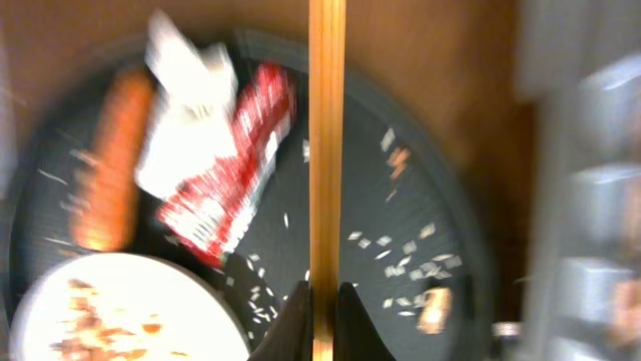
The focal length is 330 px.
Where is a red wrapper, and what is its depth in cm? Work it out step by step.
Position in the image: (207, 212)
Edges: (185, 245), (293, 91)
Apparent span = √((293 - 185)² + (245 - 91)²) = 188 px
True span ≈ 12.9 cm
Distance from the camera = focal length · true span / apparent span = 330 · 12.9 / 188 = 22.6 cm
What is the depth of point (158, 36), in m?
0.19
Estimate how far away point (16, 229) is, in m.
0.25
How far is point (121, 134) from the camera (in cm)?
21.2
